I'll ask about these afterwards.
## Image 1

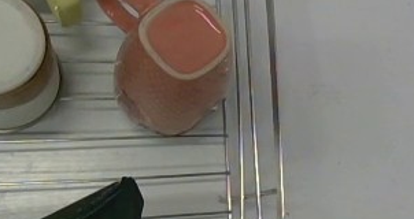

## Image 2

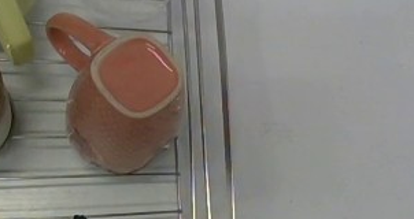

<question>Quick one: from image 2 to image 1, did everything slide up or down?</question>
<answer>up</answer>
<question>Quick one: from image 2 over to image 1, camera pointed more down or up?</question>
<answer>down</answer>
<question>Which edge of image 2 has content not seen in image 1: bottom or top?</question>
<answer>top</answer>
